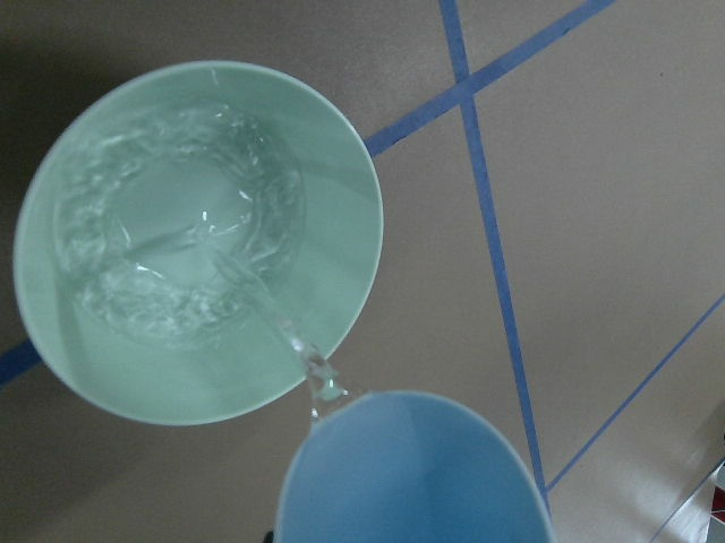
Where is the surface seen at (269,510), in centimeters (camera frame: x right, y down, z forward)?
(-4.9, 12.8, 27.6)

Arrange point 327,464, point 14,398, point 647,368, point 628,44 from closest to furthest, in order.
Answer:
1. point 327,464
2. point 14,398
3. point 628,44
4. point 647,368

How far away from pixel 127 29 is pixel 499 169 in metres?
0.201

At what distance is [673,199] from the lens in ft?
1.430

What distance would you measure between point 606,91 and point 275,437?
291 mm

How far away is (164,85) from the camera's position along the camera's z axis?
149 millimetres

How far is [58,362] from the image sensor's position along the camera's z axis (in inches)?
5.83

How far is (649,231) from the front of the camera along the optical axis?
43.0 centimetres

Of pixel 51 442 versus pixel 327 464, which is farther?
pixel 51 442

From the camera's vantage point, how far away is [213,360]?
20.7cm

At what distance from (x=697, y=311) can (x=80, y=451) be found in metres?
0.581

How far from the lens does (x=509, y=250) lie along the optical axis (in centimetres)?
32.7

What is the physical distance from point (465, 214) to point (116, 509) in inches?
8.72

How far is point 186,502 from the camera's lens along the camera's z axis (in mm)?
242

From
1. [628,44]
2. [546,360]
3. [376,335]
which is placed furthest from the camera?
[546,360]

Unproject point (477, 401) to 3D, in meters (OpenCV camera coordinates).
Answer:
(0.079, 0.091, 0.360)

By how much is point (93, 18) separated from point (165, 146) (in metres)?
0.044

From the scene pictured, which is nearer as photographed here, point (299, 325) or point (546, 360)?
point (299, 325)

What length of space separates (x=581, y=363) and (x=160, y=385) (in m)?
0.357

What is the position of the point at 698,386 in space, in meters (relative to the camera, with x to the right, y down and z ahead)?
(0.409, 0.143, 0.635)

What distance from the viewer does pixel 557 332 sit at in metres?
0.395

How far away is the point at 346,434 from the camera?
0.151 m

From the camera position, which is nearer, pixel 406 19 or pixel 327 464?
pixel 327 464
